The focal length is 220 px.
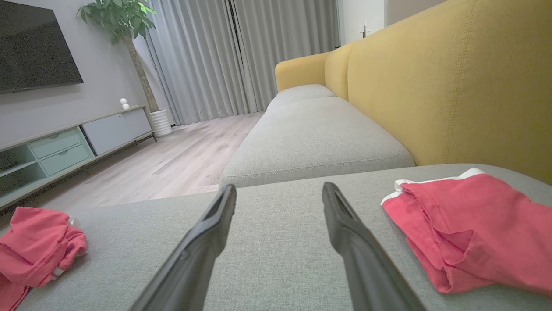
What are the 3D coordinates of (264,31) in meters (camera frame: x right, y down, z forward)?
(-0.172, -1.819, 3.318)

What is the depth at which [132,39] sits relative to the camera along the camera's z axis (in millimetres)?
3163

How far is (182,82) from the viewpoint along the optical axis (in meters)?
3.675

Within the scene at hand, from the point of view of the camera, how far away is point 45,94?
1.988 meters

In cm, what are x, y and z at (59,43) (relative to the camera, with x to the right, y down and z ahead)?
(-214.3, -111.7, 211.3)

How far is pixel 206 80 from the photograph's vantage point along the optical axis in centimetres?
364.3

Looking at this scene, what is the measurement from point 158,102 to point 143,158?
167.9 centimetres

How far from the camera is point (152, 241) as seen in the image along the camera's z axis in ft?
1.022

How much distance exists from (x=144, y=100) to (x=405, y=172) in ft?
12.187

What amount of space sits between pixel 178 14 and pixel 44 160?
9.081ft

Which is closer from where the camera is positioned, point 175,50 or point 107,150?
point 107,150

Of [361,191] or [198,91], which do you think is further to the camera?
[198,91]

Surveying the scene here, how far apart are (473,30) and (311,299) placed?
559 mm

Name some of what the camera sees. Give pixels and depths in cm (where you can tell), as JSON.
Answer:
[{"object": "low cabinet", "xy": [61, 146], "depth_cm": 176.0}, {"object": "potted plant", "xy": [118, 16], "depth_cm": 265.2}, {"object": "dark screen", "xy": [31, 46]}]

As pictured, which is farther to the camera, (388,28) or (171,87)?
(171,87)

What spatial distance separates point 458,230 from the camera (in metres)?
0.193

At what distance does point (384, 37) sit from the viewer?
0.830 meters

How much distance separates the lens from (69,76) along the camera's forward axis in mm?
2171
